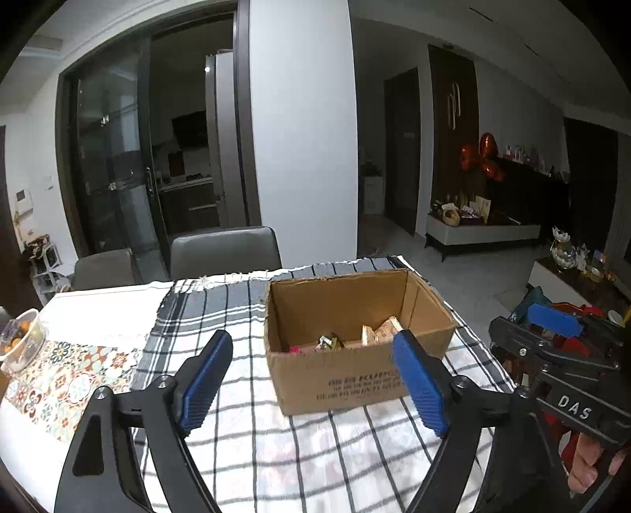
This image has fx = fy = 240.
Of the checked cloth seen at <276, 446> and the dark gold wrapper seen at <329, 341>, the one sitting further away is the dark gold wrapper.
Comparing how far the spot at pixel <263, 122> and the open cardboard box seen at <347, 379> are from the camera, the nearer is the open cardboard box seen at <347, 379>.
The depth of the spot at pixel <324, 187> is 137 cm.
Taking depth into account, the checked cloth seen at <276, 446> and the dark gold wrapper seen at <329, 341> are 20 cm apart.
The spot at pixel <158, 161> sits 297 cm from the camera.
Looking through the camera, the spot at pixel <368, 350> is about 25 cm away.
